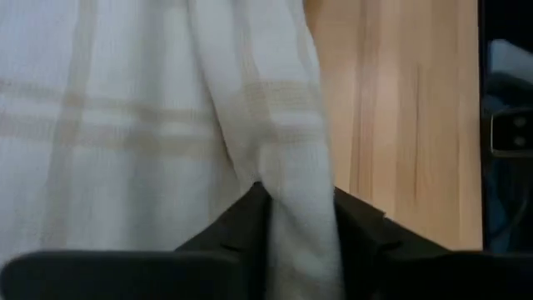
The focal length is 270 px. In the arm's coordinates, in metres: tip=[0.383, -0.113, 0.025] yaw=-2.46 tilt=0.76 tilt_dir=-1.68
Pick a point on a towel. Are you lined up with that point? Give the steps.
Towel: pixel (297, 218)
Spot straight below the gripper: (261, 199)
Offset right in the image ≈ -0.014 m (measured parallel to the ground, though from here the point appears right of the landing spot)
Offset up in the image ≈ -0.006 m
Image right, in the arm's axes = (cos(yaw), sin(yaw)) = (cos(-2.46), sin(-2.46)) = (-0.777, -0.630)
Image up, in the arm's axes = (-sin(yaw), cos(yaw)) = (0.630, -0.777)
Move = offset right × image right + offset up × image up = -0.014 × (-0.777, -0.630) + (-0.006) × (0.630, -0.777) = (0.007, 0.013) m
Target = tip + move = (0.383, -0.113) + (0.007, 0.013) = (0.390, -0.100) m
Distance to move = √(0.007² + 0.013²) = 0.015 m
Lined up (within 0.02 m)? 0.015 < 0.02, so yes
